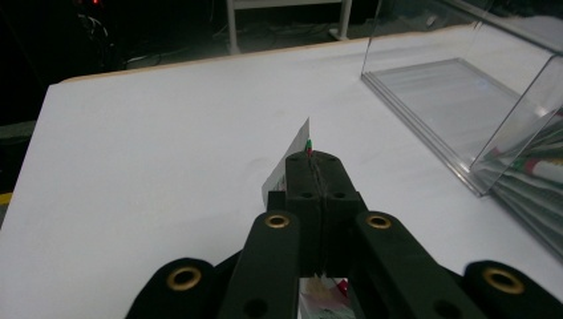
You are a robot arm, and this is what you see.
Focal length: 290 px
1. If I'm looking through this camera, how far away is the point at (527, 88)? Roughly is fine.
Close to 17 centimetres.
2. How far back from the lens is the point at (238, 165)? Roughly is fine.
24 centimetres or so.
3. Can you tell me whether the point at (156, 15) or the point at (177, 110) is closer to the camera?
The point at (177, 110) sits closer.
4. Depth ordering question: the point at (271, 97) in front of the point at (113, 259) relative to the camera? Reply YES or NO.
NO
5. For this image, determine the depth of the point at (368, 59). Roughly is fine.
The camera is 32 centimetres from the point at (368, 59).
